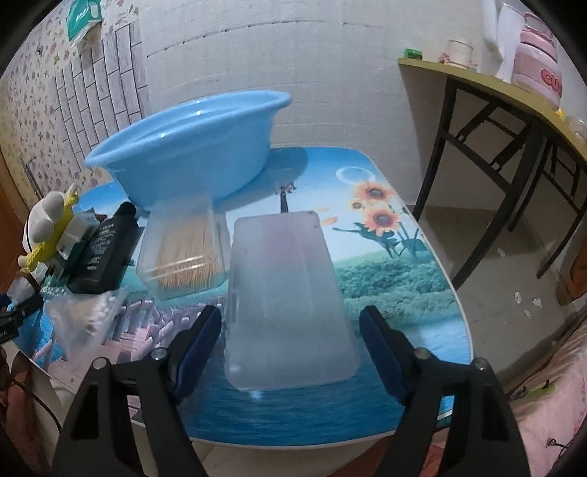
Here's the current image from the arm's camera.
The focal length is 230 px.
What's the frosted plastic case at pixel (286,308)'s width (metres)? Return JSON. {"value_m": 0.063}
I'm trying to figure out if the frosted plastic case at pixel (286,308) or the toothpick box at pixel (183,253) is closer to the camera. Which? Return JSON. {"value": "frosted plastic case"}
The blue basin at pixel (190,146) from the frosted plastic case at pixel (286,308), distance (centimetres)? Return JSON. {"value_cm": 13.8}
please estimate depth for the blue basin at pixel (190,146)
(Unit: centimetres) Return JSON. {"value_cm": 15.0}
